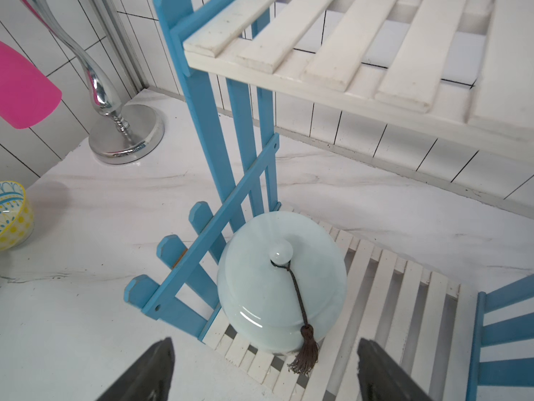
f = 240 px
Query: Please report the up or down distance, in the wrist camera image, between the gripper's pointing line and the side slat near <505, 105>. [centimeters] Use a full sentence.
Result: On the wrist cam picture, the side slat near <505, 105> is away from where the fingers aim, vertically, by 8 centimetres up.
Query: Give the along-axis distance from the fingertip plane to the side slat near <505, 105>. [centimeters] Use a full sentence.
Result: The remaining forward travel before the fingers are even with the side slat near <505, 105> is 3 centimetres.
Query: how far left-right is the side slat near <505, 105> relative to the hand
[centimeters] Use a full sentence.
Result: The TCP must translate sideways to align with the side slat near <505, 105>, by 8 centimetres to the right.
